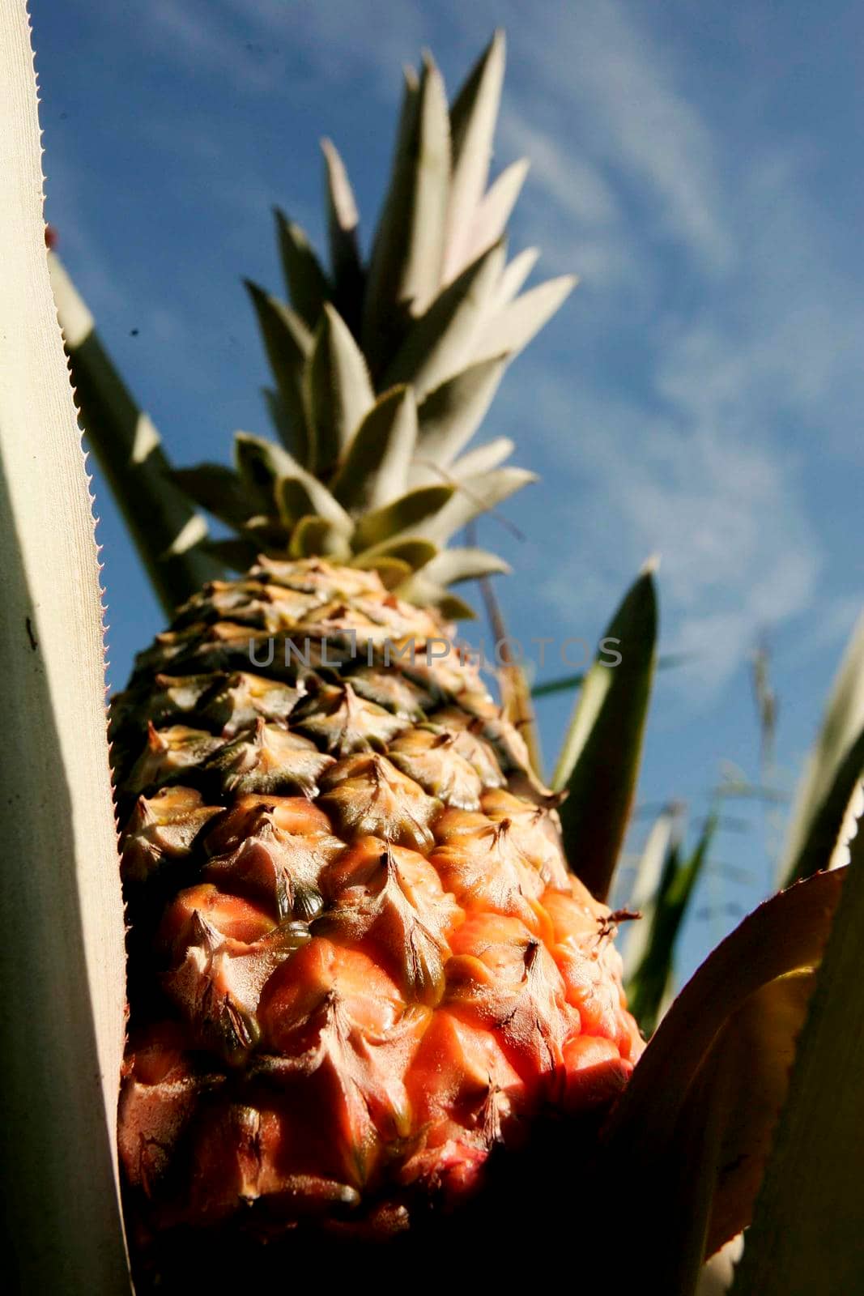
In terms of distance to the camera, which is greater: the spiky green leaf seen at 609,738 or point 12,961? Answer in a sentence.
The spiky green leaf seen at 609,738 sits farther back.
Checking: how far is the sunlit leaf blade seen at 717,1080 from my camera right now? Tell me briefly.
About 25.3 centimeters.
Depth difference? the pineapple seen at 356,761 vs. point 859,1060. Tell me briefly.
Around 12.3 centimeters deeper.
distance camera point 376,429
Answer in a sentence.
It's roughly 47.4 centimeters from the lens.
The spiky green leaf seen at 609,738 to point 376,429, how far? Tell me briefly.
Somewhere around 15.3 centimeters.
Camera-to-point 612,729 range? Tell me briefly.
Approximately 39.6 centimeters.
